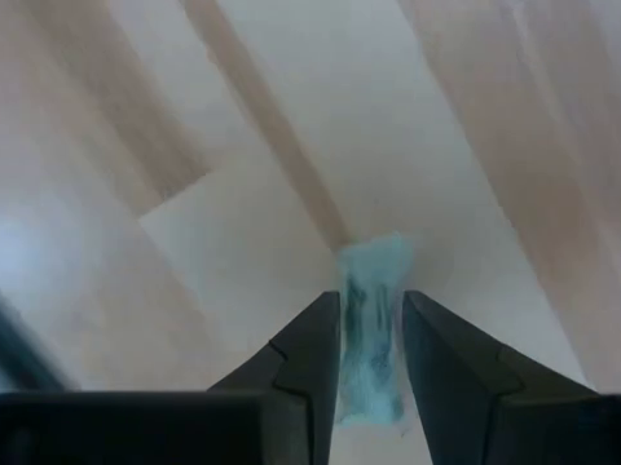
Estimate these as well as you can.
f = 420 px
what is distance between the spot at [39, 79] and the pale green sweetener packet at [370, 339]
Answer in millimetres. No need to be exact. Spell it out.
One hundred twelve millimetres
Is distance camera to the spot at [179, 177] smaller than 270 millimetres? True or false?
True
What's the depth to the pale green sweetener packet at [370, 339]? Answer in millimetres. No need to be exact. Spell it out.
One hundred nineteen millimetres
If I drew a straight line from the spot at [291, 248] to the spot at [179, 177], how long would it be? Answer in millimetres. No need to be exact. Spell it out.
Thirty-six millimetres
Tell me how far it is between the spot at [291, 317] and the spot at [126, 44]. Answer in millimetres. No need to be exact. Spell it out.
Eighty-four millimetres
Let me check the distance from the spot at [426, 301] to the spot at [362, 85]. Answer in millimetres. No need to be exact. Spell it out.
Fifty-four millimetres
